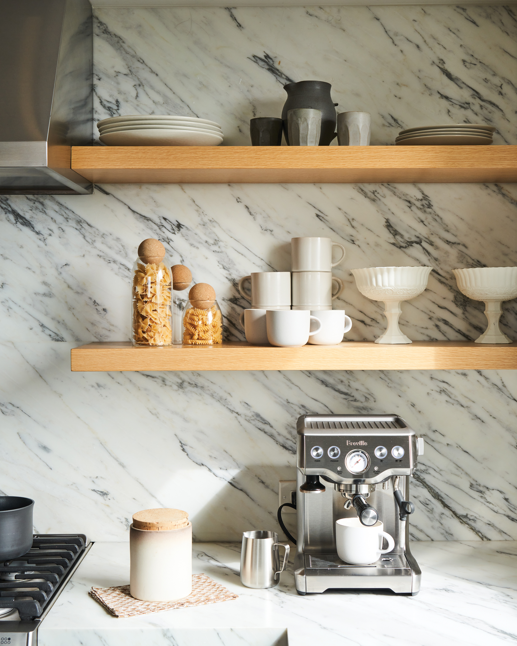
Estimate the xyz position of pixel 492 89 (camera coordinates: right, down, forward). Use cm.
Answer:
(65, -65, 170)

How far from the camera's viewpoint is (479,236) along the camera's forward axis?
1.71 m

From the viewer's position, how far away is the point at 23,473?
171 cm

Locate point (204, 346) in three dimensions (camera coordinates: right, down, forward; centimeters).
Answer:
(-13, 6, 151)

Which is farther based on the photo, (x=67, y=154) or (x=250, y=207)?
(x=250, y=207)

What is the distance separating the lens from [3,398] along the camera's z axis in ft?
5.60

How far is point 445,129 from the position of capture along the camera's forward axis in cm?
149

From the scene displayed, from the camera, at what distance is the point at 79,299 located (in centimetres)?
171

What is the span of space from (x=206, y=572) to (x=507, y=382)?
96 cm

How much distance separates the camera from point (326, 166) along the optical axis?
1444mm

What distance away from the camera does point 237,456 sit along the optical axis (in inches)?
67.4

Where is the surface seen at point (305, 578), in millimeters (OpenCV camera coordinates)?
(104, 563, 1337)

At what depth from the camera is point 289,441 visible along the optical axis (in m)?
1.71

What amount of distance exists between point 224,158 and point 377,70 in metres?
0.58

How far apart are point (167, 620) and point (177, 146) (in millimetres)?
1039

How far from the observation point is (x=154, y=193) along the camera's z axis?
1709 mm

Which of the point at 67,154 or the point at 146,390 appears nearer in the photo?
the point at 67,154

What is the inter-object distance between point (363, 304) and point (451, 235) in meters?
0.31

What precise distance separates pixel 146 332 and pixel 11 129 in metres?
0.53

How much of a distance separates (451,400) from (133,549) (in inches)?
37.1

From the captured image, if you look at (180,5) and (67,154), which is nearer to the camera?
(67,154)
